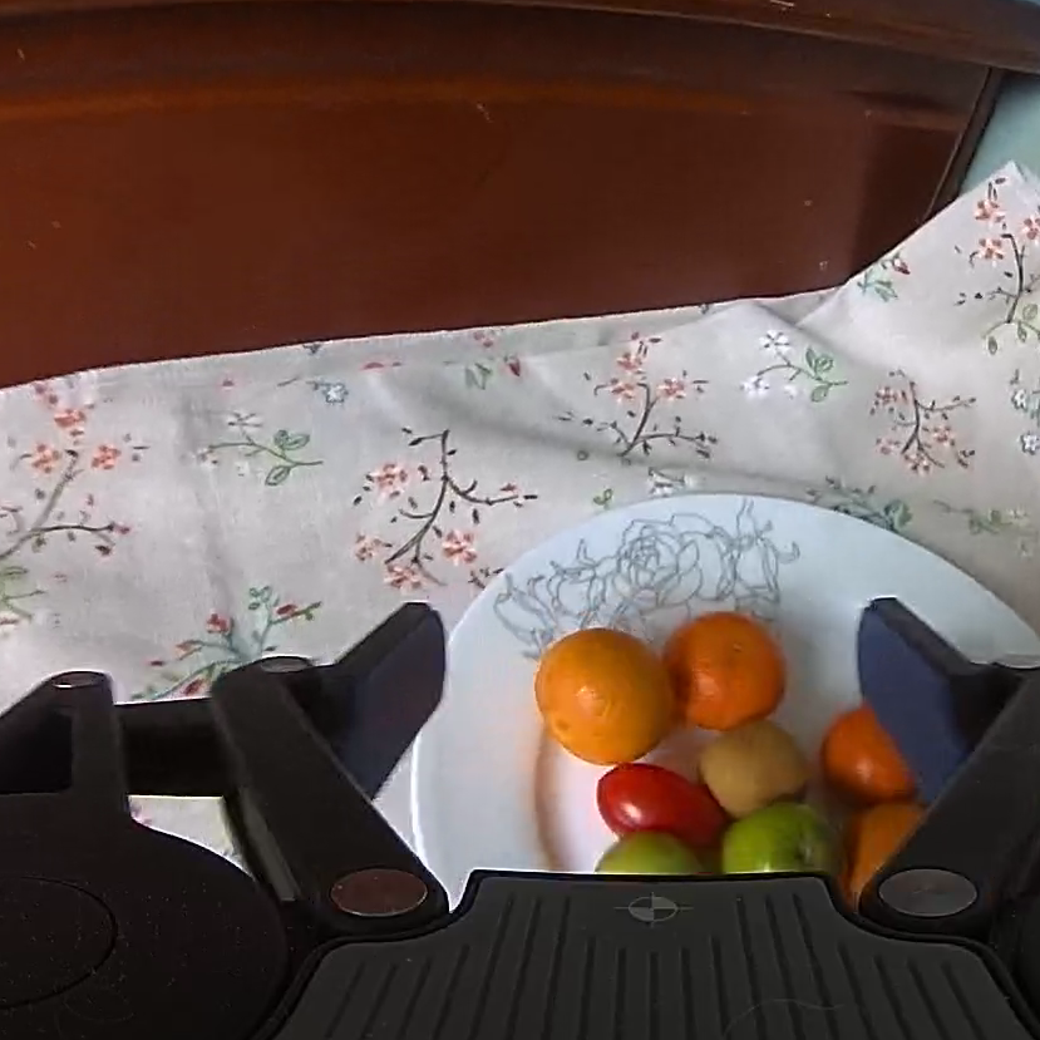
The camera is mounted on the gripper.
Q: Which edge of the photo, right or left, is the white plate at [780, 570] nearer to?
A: right
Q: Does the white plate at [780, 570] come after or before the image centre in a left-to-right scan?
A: after
